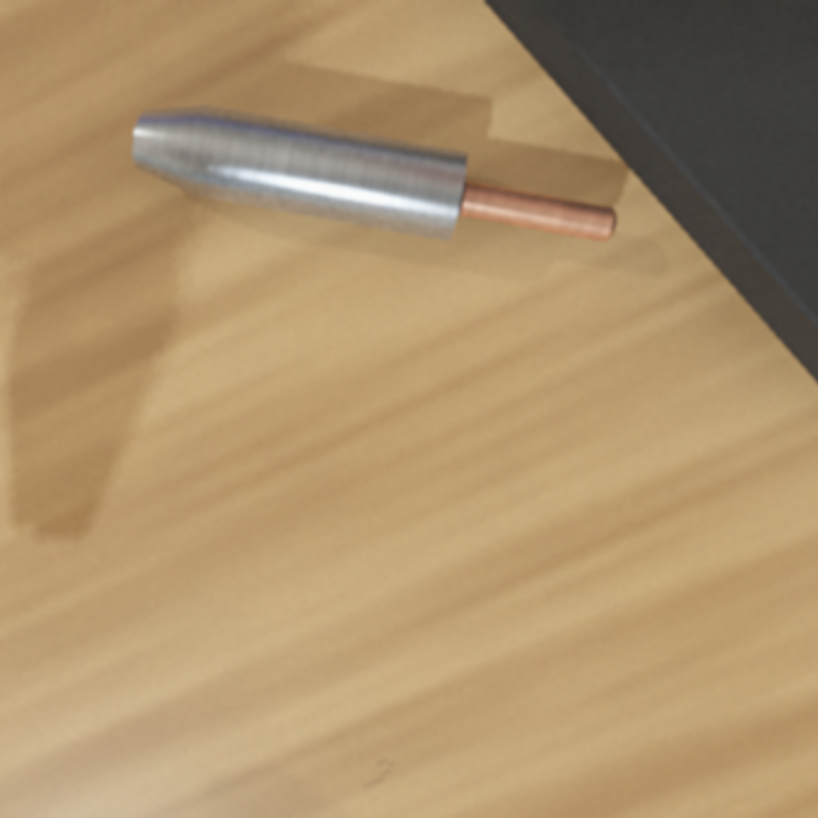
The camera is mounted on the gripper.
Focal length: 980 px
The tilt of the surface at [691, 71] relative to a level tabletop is 0°.
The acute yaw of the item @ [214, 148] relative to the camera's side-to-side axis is 11°.
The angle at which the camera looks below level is 83°.
